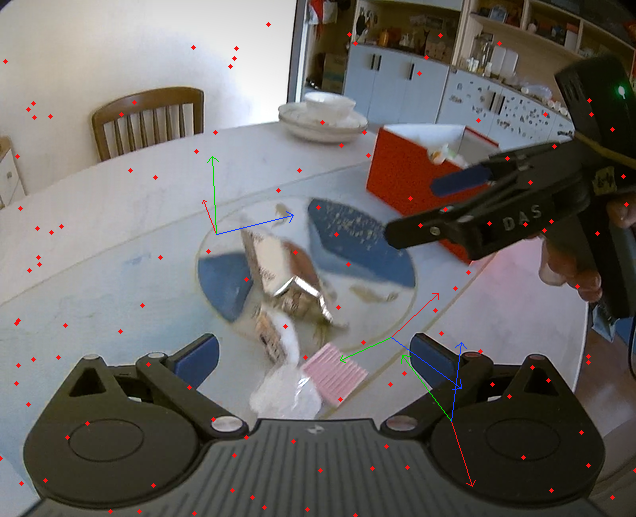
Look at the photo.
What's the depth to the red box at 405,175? 38.8 centimetres
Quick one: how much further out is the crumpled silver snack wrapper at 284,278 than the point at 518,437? 18.6 centimetres
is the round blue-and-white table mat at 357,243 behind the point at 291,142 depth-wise Nope
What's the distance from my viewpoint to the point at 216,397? 20.4 centimetres
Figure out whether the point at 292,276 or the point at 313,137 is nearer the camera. The point at 292,276
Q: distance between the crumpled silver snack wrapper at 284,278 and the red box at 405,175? 25.6 centimetres
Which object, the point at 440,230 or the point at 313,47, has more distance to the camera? The point at 313,47
